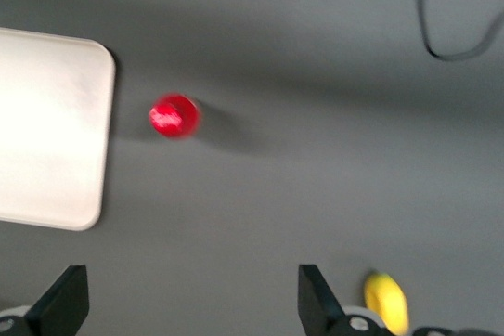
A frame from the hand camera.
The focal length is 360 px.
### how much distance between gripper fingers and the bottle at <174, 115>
19.3 centimetres.

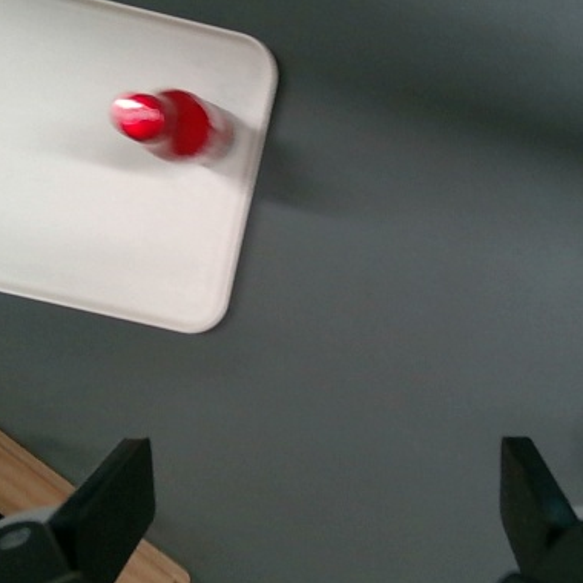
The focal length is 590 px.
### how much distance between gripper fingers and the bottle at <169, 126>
26.2 centimetres.

